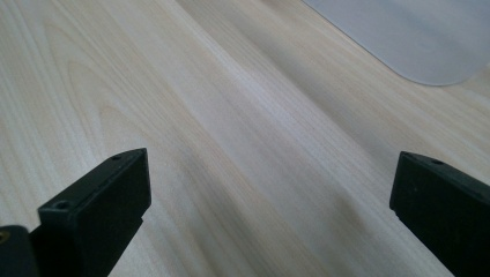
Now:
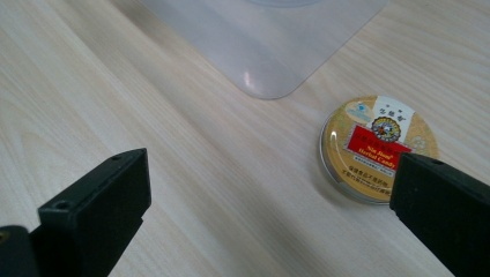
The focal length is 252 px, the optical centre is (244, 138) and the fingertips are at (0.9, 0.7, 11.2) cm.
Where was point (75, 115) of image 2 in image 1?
[166, 89]
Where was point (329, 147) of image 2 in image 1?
out of view
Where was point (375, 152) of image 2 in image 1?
out of view
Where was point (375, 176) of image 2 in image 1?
out of view
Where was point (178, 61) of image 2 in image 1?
[301, 30]
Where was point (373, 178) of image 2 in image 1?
out of view
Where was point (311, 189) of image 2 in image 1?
out of view
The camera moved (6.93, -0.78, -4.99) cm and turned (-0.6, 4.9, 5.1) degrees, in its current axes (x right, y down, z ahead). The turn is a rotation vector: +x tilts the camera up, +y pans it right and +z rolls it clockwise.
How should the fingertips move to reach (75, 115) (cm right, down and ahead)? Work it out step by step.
In image 1: (166, 89)
Lens distortion: small
Without the rotation = (166, 89) rotated by (0.6, -4.9, -5.1) degrees = (137, 93)
Parallax in x = 137 - 75 = 62 px
Pixels from centre = 137 - 244 = -107 px
Depth = (focal length × move right - pixels from centre × move ahead) / parallax = (252 × 6.93 - (-107) × (-4.99)) / 62 = (1746.36 - 533.93) / 62 = 1212.43 / 62 = 19.6 cm
Right of the camera = (x - centre x) × depth / focal length = (75 - 244) × 19.6 / 252 = -13.1 cm
Down from the camera = (y - centre y) × depth / focal length = (115 - 138) × 19.6 / 252 = -1.8 cm
From the fingertips = (right, down, depth) - fingertips = (-13.1, -1.8, 19.6) - (0.9, 0.7, 11.2) = (-14.0, -2.5, 8.4) cm
Would the fingertips close on that exact spot? no
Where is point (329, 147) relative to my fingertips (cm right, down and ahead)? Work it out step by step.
In image 1: out of view, so can't triangulate
Estimated depth ≈ 15.5 cm
Right of the camera = (x - centre x) × depth / focal length = (329 - 244) × 15.5 / 252 = 5.2 cm
Down from the camera = (y - centre y) × depth / focal length = (147 - 138) × 15.5 / 252 = 0.6 cm
From the fingertips = (right, down, depth) - fingertips = (5.2, 0.6, 15.5) - (0.9, 0.7, 11.2) = (4.3, -0.1, 4.3) cm
Would the fingertips close on that exact spot? no
